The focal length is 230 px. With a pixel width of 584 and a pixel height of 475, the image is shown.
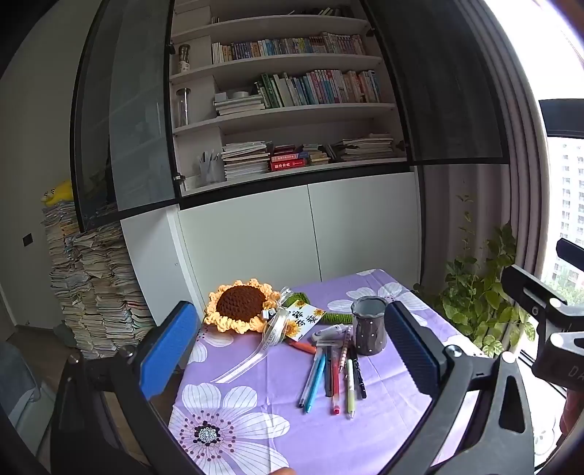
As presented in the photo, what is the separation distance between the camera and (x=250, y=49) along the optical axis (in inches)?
31.68

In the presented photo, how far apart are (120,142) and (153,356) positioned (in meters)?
0.868

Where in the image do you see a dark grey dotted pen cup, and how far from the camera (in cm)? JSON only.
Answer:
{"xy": [369, 325], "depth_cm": 35.4}

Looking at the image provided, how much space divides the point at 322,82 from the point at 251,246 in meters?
0.836

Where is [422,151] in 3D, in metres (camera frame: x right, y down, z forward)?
(0.565, -0.382, 0.811)

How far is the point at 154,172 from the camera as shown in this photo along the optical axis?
66.1 cm

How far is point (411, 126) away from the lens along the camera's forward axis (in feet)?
2.697

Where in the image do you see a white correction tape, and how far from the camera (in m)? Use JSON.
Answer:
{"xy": [330, 333], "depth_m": 0.448}

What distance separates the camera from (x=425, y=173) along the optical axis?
91.0 centimetres

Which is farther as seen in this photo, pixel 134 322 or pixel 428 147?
pixel 134 322

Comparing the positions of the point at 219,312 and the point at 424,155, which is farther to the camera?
the point at 424,155

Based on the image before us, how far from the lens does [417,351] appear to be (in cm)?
7.2

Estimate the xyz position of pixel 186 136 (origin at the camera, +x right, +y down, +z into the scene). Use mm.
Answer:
(-451, -434, 802)

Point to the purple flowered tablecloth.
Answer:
[255,430]

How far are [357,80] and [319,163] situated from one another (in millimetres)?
540

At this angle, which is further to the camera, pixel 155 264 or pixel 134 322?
pixel 134 322

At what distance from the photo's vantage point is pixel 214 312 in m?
0.521

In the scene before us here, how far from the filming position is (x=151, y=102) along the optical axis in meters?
0.631

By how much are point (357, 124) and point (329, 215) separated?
63.7 centimetres

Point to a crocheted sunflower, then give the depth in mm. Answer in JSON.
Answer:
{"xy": [239, 305], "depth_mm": 517}

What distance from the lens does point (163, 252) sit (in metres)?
0.752
